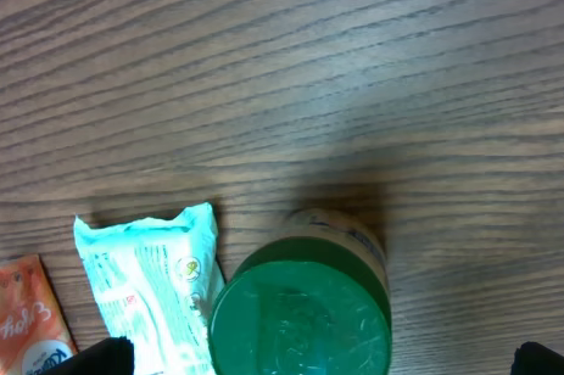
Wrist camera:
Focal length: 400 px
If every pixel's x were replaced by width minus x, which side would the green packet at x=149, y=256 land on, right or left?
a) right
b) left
a)
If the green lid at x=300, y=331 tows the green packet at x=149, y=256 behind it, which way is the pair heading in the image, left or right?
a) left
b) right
b)
